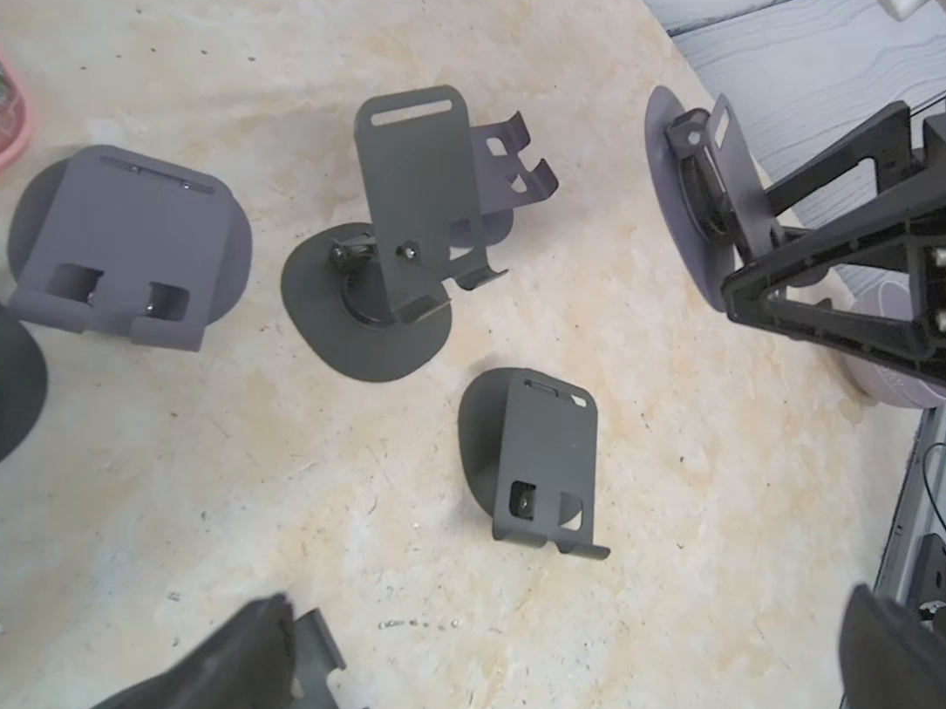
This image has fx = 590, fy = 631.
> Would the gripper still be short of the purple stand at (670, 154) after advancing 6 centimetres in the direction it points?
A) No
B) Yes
B)
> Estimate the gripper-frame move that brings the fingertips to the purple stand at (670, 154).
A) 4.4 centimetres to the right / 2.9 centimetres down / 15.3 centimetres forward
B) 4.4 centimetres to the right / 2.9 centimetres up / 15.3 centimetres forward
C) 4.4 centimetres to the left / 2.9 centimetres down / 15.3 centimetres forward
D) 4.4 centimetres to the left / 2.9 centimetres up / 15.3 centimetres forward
B)
